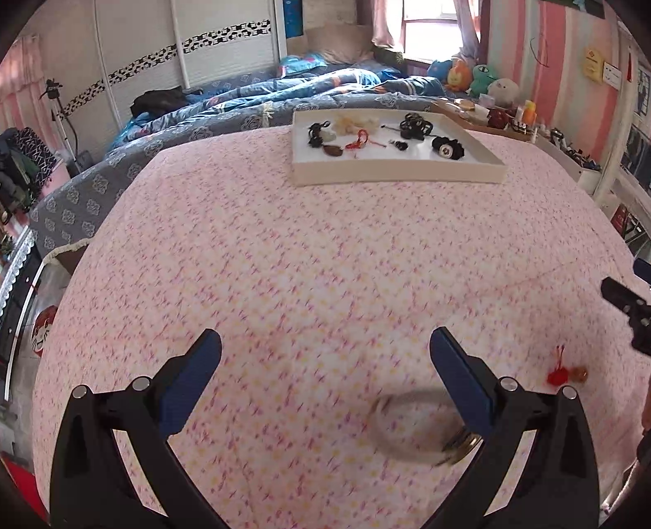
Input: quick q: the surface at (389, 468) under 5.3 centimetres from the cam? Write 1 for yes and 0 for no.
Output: 0
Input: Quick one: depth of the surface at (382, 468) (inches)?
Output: It's 4.8 inches away.
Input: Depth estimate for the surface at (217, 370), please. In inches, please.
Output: Maybe 6.6 inches.
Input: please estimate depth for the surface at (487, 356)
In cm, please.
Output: Around 16.5 centimetres.
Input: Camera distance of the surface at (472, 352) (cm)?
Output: The camera is 16.9 centimetres from the surface at (472, 352).
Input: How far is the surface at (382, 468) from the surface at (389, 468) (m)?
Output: About 0.004 metres apart.
